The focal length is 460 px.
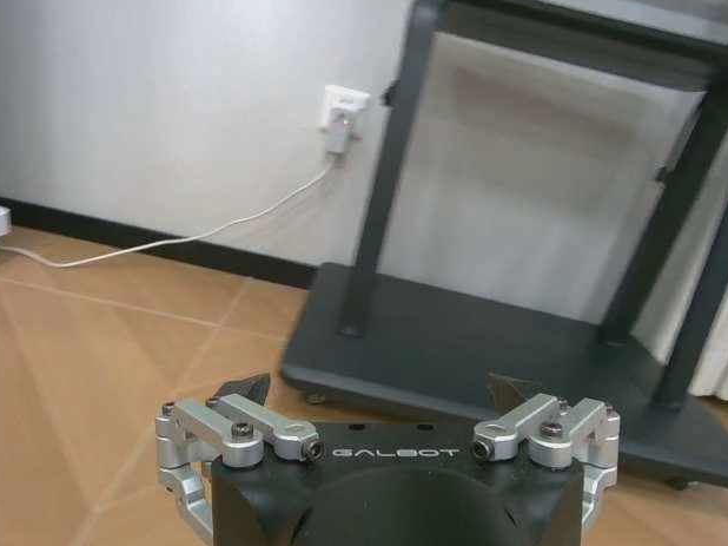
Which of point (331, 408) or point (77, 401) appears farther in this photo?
point (331, 408)

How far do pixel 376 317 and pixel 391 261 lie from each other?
0.241m

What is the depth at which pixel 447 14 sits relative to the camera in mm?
676

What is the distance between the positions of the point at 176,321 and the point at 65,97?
1.718 ft

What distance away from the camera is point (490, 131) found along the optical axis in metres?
0.914

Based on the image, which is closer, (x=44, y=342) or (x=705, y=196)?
(x=44, y=342)

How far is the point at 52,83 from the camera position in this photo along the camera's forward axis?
90.6cm

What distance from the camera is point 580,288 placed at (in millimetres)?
1029

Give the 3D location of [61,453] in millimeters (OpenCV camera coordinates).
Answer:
(-347, 207, 518)

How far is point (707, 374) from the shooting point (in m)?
0.932

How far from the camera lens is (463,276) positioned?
102.8cm

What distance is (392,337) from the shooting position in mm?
756

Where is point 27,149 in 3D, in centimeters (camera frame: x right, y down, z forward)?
(-71.0, -26.1, 95.5)

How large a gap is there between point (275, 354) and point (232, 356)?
0.237ft

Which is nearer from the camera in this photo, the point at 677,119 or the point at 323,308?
the point at 323,308

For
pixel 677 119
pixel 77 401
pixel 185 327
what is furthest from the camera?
pixel 677 119

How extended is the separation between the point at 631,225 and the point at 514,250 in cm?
24.7

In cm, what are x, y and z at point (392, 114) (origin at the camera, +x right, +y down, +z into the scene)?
(4.1, -22.5, 65.8)

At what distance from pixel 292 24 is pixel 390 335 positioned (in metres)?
0.602

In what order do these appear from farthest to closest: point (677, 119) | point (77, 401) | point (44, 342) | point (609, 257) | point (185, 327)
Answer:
1. point (609, 257)
2. point (677, 119)
3. point (185, 327)
4. point (44, 342)
5. point (77, 401)

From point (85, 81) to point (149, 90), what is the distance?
12.8 centimetres

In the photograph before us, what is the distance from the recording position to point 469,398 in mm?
648

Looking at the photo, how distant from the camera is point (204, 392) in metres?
0.664
